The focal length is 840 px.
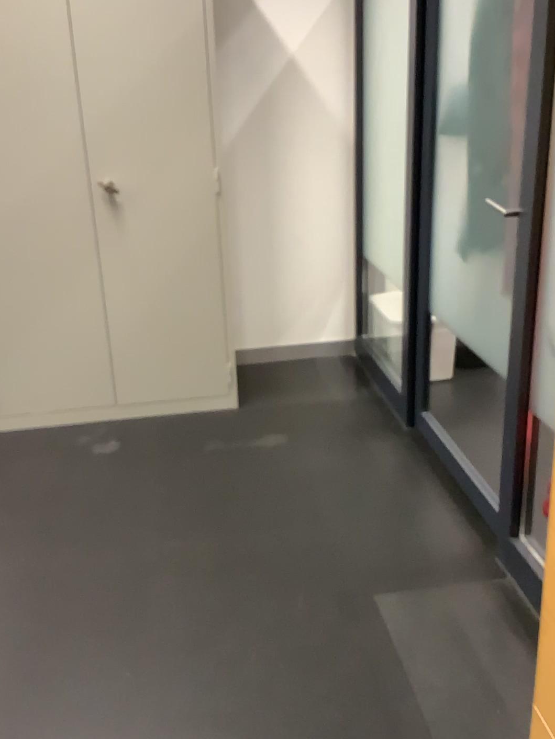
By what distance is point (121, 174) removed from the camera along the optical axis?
3153 millimetres

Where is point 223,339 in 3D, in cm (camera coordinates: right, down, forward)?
(-22, -12, 347)

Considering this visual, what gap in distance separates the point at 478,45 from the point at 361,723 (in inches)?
72.4

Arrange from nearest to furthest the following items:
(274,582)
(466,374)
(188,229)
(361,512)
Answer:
1. (274,582)
2. (361,512)
3. (188,229)
4. (466,374)

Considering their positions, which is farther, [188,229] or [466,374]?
[466,374]

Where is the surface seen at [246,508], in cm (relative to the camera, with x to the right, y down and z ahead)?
(-10, 46, 278)

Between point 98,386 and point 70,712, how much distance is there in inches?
65.9

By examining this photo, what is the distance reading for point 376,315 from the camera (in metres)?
3.99

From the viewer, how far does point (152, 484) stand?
2.95 metres

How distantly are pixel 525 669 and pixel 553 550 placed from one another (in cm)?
112

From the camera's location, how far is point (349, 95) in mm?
3690

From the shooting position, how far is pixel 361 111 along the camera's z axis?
3722 mm

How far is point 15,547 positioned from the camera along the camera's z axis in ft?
8.58

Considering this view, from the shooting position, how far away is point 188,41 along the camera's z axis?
3.01 m

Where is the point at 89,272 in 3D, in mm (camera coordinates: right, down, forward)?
(-725, -375, 3274)

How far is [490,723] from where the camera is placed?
1.88 metres

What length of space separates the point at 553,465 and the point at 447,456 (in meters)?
2.01

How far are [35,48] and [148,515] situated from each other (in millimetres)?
1666

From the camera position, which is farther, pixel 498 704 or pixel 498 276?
pixel 498 276

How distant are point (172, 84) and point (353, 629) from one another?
201cm

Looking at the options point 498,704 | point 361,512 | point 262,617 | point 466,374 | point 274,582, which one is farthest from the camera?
point 466,374

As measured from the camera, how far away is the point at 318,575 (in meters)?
2.43

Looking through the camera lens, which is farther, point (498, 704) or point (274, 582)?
point (274, 582)
